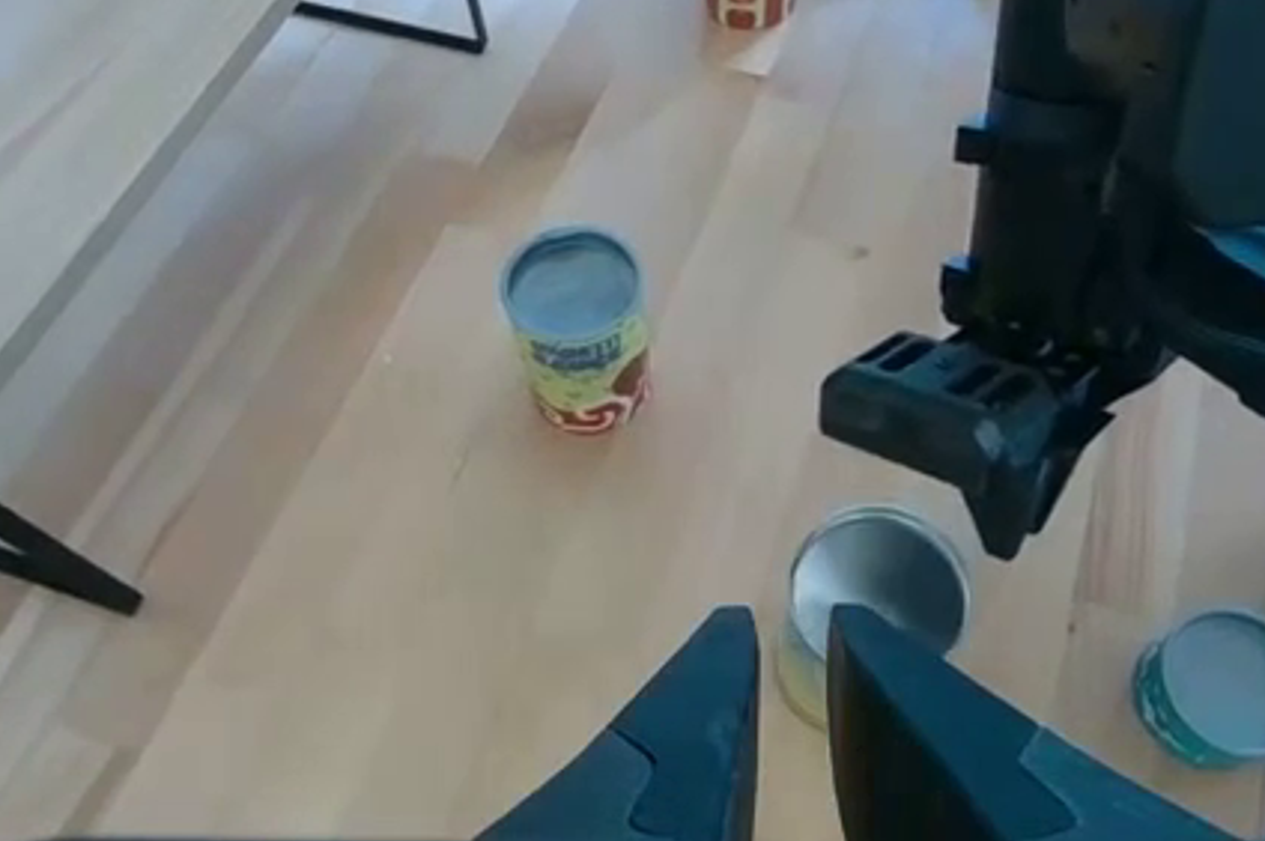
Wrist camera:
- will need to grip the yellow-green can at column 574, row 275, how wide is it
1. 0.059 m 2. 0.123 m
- 1.
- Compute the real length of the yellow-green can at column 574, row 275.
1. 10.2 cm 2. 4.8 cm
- 1.
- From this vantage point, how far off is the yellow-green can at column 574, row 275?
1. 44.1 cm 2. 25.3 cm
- 1.
